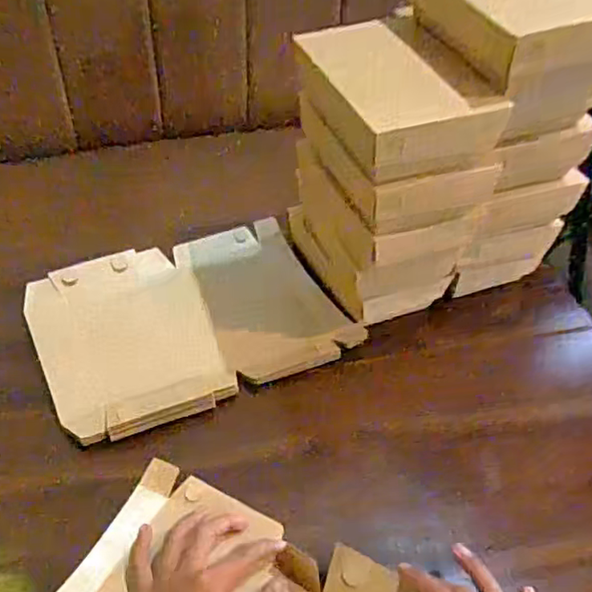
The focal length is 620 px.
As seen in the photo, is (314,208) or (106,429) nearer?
(106,429)

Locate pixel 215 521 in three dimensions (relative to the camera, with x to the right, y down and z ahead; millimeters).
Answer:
(-69, 192, 492)

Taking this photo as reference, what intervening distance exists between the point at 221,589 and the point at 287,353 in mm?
287

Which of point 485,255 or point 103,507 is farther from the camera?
point 485,255

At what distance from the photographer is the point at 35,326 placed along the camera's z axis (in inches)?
26.06

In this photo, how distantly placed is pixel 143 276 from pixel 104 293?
0.050m

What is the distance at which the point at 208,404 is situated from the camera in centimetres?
59.9

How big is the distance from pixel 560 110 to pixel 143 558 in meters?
0.507

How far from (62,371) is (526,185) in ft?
1.547

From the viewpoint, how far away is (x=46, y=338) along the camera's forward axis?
638mm

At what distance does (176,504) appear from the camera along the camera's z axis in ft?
1.705

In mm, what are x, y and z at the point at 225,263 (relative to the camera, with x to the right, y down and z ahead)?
(-93, -32, 771)

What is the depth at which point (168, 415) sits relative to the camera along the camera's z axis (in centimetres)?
58.3

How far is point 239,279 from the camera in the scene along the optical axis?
29.94 inches

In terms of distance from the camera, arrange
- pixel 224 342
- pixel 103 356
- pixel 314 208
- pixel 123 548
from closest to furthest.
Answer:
pixel 123 548 → pixel 103 356 → pixel 224 342 → pixel 314 208

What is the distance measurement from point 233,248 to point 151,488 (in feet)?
1.147

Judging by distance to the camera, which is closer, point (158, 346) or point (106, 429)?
point (106, 429)

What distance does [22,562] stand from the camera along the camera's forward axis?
47.1cm

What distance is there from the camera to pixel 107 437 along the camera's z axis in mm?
558

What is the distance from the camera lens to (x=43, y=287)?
2.305ft

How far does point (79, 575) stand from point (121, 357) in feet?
0.763

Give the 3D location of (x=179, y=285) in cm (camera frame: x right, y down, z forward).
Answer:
(-14.0, -0.7, 71.9)

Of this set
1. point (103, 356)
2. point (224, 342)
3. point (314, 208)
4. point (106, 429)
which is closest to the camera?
point (106, 429)
